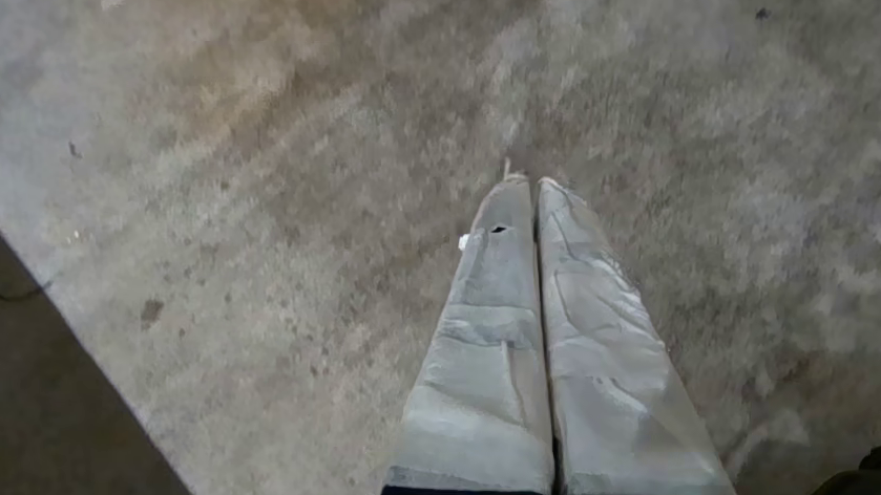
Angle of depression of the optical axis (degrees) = 78
